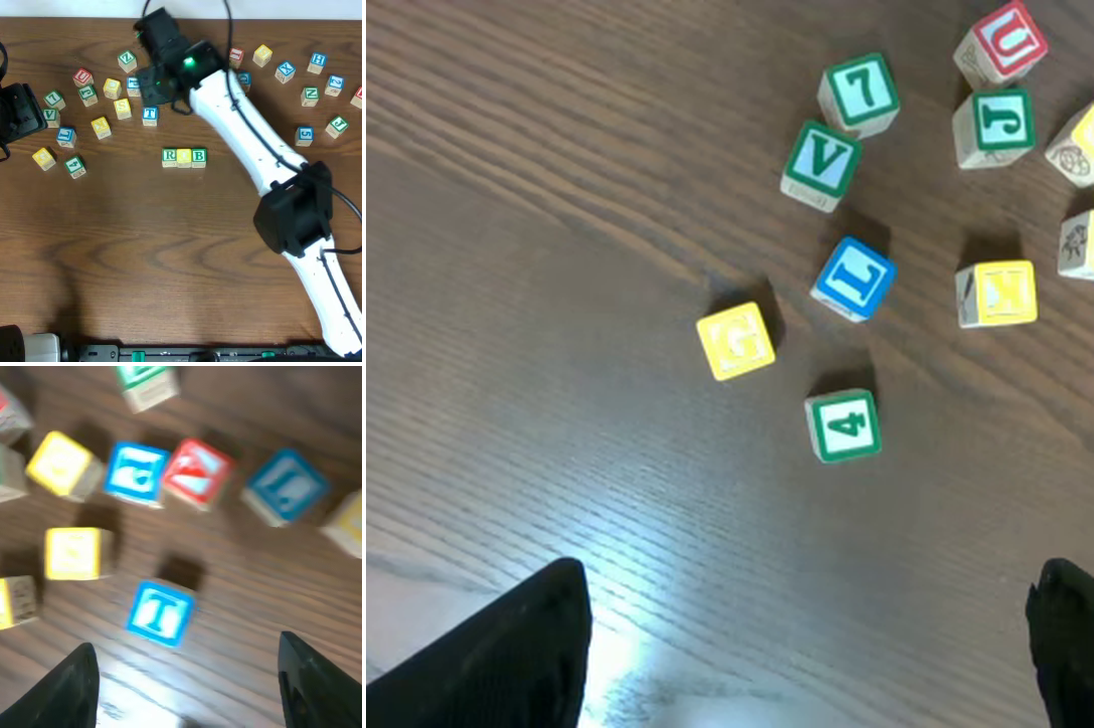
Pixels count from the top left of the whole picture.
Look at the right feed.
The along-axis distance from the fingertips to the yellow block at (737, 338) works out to 21.4 centimeters.
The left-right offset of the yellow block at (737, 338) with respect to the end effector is 3.2 centimeters left.
